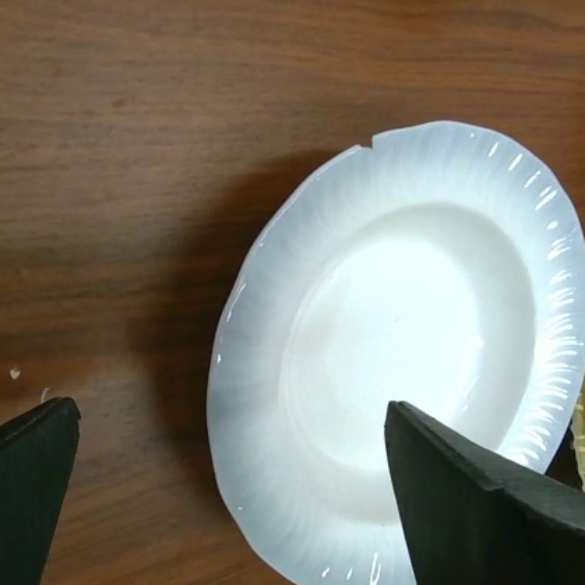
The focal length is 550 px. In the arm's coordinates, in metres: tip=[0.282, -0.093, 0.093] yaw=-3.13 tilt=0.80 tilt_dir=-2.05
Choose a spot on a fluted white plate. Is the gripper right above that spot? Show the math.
Fluted white plate: at (405, 345)
Going straight down, the gripper lands at: (148, 350)
Error right in the image ≈ 0.123 m
Error up in the image ≈ -0.006 m
Image right, in the arm's axes = (cos(yaw), sin(yaw)) = (cos(-3.13), sin(-3.13)) = (-1.000, -0.012)
Image up, in the arm's axes = (-sin(yaw), cos(yaw)) = (0.012, -1.000)
Move = error right × image right + error up × image up = 0.123 × (-1.000, -0.012) + (-0.006) × (0.012, -1.000) = (-0.123, 0.005) m
Goal = tip + move = (0.282, -0.093) + (-0.123, 0.005) = (0.159, -0.088) m
Distance to move = √((-0.123)² + 0.005²) = 0.123 m
Lined up (within 0.02 m)? 0.123 ≥ 0.02, so no
